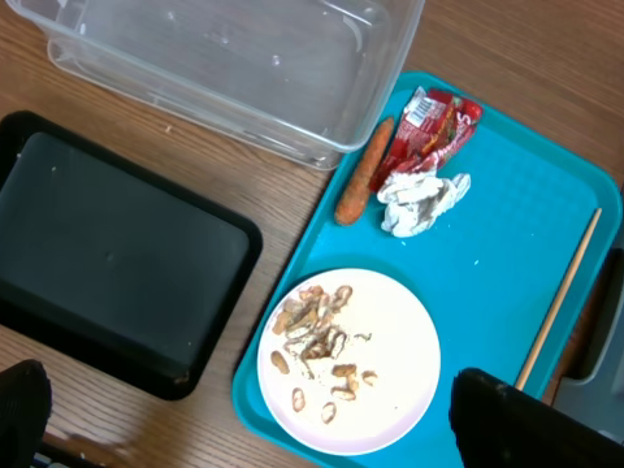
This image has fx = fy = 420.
Which way should the red wrapper be pushed to move it toward the middle of the photo, right or left?
left

Is the claim 'the red wrapper is not on the left side of the photo' correct?
yes

Would a small pan to the left move the teal tray near (482, 265) closer to the edge of the picture?
yes

Which side should I shove the teal tray near (482, 265) from, right or left, so it slides out of the frame across the more distant side edge?
right

